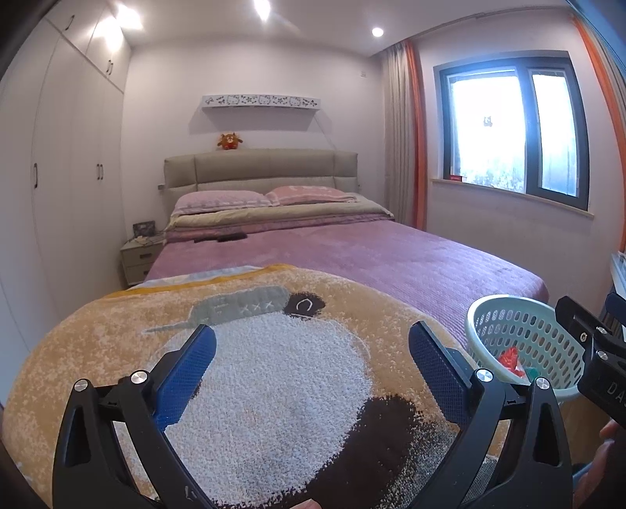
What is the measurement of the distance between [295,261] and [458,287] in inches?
26.48

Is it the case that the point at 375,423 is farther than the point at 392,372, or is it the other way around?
the point at 392,372

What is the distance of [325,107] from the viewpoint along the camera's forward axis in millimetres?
2242

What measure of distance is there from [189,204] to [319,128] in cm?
160.2

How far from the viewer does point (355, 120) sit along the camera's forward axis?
2407mm

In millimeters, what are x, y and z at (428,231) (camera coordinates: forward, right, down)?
(2317, 1208, -295)

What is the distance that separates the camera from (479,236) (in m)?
1.738

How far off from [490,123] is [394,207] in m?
1.451

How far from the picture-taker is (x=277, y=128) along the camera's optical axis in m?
2.142

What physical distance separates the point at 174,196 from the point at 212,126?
2.473ft

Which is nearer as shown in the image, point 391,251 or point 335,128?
point 391,251

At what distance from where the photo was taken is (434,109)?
187.6cm

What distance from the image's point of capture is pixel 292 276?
0.379 metres

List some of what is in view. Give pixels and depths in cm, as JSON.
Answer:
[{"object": "basket", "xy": [505, 325], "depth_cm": 35.5}, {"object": "brown patterned blanket", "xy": [254, 352], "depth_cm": 22.8}]

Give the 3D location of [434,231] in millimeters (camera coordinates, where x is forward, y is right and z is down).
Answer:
(2242, 1245, -280)

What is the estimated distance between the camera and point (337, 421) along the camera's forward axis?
15.4 centimetres

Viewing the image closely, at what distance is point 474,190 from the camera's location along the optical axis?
67.39 inches

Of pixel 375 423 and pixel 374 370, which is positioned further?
pixel 374 370
